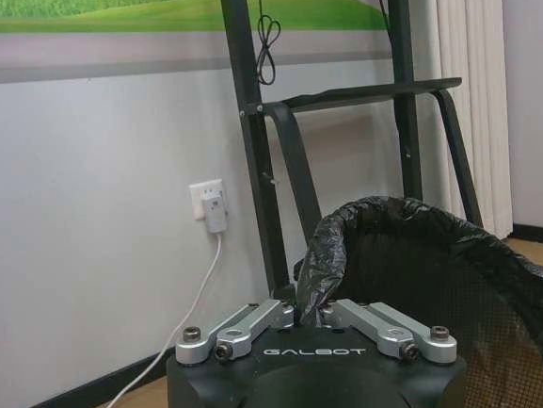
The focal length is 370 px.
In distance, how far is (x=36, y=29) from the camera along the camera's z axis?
0.712m

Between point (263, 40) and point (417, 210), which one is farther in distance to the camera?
point (263, 40)

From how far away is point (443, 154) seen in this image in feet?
3.686

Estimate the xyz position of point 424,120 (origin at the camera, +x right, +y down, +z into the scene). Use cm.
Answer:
(47.8, -26.1, 113.9)

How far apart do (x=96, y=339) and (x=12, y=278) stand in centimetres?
21.3

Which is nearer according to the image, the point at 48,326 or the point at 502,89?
the point at 48,326

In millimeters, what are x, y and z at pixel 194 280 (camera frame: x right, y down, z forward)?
(-189, 188, 915)

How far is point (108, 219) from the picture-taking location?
80.6 cm

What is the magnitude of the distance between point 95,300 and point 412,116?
3.142ft

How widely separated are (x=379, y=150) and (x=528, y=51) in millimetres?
599

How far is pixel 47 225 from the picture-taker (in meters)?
0.751

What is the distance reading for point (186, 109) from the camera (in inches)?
34.14

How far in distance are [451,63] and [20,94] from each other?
1.103 metres

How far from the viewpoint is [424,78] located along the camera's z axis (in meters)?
1.105

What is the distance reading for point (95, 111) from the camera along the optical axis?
77.4 cm

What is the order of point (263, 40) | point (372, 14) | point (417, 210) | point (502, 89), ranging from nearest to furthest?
point (417, 210)
point (263, 40)
point (372, 14)
point (502, 89)

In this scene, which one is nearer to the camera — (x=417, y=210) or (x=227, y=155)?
(x=417, y=210)

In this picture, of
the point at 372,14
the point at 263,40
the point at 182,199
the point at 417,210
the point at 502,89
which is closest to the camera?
the point at 417,210

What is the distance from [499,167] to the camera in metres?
1.266

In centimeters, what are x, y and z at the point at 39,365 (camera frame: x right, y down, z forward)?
(-47.7, 33.2, 76.8)

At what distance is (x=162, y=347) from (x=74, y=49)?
67.8cm

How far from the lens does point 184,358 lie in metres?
0.132

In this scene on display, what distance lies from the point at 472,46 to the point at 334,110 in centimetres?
50.6
